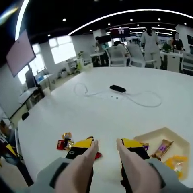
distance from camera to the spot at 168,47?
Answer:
~1646 mm
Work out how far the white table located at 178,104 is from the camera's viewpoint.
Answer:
~263 mm
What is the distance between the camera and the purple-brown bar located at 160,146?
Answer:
~158 mm
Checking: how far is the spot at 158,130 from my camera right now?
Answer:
~196 mm
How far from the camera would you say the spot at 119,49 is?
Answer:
~1678 mm
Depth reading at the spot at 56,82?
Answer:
~4300 mm
